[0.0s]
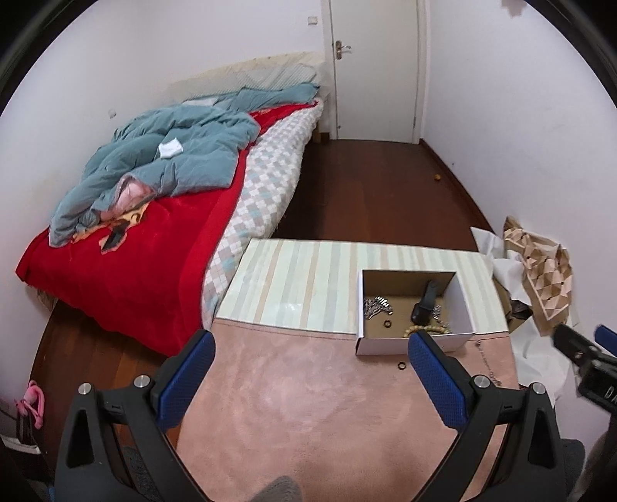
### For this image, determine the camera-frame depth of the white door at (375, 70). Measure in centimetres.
About 157.1 centimetres from the camera.

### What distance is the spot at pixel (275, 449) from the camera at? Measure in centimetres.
Estimated at 25.4 centimetres.

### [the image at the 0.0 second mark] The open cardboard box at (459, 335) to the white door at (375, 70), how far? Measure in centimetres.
228.9 centimetres or so.

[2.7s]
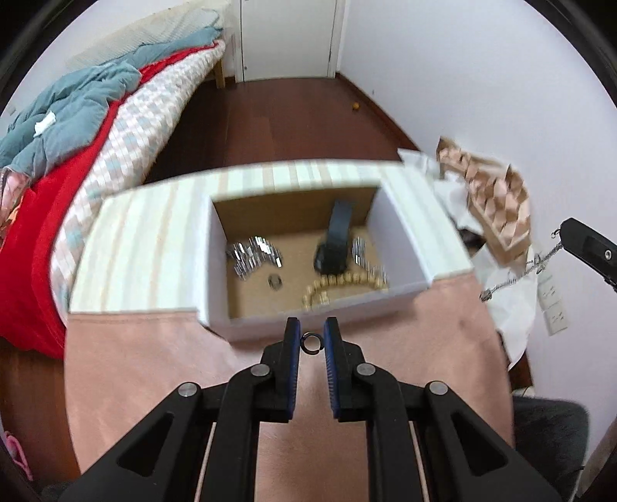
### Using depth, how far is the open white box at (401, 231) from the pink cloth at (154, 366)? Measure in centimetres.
I get 28.2 centimetres.

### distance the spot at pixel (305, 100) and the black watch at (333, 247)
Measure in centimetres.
My estimate is 166.1 centimetres.

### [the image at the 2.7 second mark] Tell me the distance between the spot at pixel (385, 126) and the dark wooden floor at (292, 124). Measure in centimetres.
60.3 centimetres

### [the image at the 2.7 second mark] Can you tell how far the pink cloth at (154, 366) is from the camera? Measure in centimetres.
Approximately 18.6 centimetres.

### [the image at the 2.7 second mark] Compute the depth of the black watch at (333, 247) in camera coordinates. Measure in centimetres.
Looks like 21.8 centimetres.

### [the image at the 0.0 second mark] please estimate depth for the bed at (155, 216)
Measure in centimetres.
About 56.2 centimetres from the camera.

